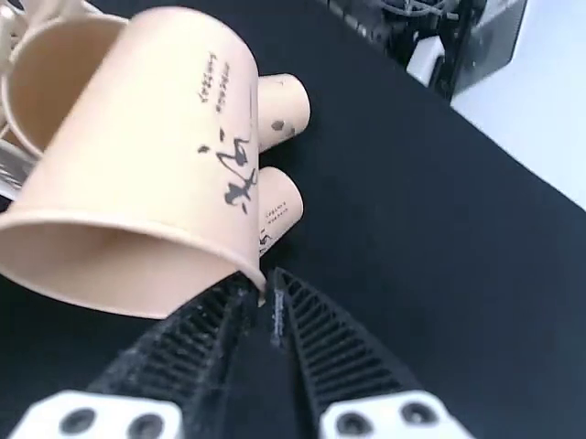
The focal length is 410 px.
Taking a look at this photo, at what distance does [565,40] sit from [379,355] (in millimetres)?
958

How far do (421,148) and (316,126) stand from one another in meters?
0.13

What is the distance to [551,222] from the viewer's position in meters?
0.53

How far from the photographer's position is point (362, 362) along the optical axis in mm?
92

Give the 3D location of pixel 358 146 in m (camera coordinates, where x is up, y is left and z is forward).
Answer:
(0.071, -0.073, 0.434)

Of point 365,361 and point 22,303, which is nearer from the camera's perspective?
point 365,361

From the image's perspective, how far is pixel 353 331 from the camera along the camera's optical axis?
102 millimetres

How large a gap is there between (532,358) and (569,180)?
0.36 m

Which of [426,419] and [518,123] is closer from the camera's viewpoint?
[426,419]

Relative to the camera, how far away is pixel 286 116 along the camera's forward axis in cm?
34.7

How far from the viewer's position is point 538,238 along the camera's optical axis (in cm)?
51.1

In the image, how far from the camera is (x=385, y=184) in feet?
1.44

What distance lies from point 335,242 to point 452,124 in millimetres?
219

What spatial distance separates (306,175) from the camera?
402mm

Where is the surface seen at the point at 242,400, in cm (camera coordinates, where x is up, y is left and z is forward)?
(-14.9, 3.7, 33.6)

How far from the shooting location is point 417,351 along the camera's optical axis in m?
0.41

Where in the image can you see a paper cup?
(157, 192)

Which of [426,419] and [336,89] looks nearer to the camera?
[426,419]
